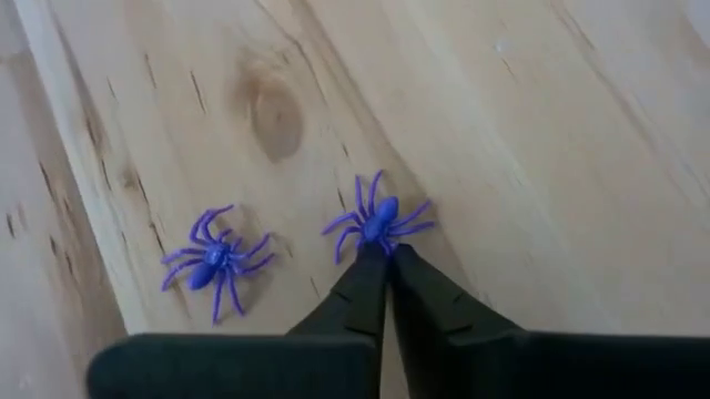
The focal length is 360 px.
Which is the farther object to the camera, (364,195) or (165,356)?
(364,195)

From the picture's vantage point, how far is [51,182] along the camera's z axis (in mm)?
95

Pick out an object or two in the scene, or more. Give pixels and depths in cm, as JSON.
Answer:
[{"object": "wood table", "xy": [577, 133], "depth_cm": 10.3}]

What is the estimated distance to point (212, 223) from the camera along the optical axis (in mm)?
95

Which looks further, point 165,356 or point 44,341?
point 44,341

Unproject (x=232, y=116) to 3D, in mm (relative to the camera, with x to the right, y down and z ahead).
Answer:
(-35, -24, 100)

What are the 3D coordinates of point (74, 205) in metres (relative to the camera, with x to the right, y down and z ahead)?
(-0.075, 0.001, 0.094)

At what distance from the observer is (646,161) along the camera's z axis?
0.338ft

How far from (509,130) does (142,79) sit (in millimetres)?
105

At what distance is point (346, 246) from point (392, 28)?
0.066 meters

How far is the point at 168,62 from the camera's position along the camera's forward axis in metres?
0.102

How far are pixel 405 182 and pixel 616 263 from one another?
2.45 inches

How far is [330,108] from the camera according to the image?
0.333 ft

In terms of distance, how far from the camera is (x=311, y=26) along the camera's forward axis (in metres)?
0.105

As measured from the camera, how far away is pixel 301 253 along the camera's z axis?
0.310 feet

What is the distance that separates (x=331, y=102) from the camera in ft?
0.334

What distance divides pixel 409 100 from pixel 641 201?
0.236 ft
